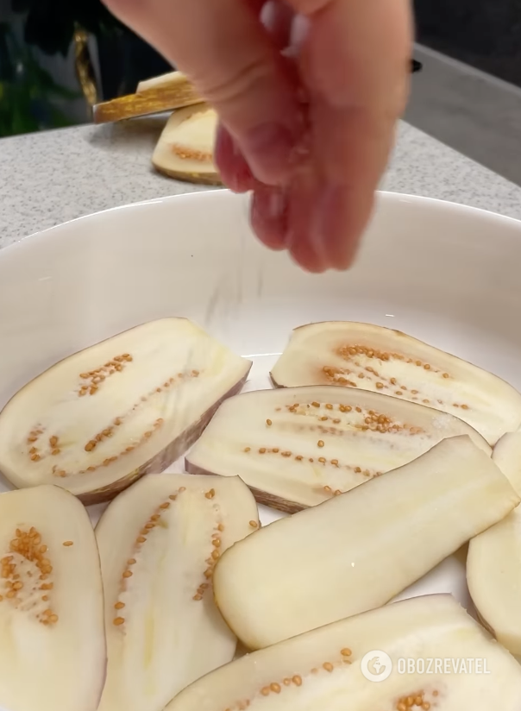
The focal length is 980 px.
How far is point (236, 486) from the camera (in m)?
0.342
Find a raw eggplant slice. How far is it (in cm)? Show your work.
Location: (317, 440)
Endpoints: (188, 453), (470, 427)
Apparent size = sqrt((470 - 188)^2 + (453 - 427)^2) = 283 px
Physical size ≈ 10.5 cm
Distance from the camera = focal length * physical size / apparent size = 980 * 10.5 / 283 = 36.4 cm
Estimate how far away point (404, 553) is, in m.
0.317
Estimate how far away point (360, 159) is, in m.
0.230
